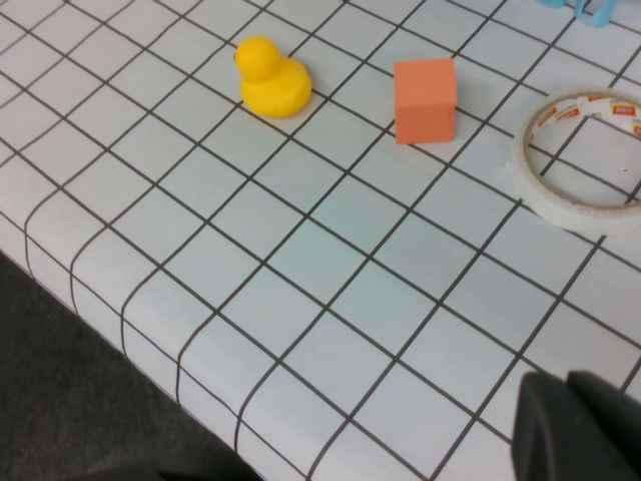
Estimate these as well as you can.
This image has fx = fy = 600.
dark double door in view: 0
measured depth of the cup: cup not found
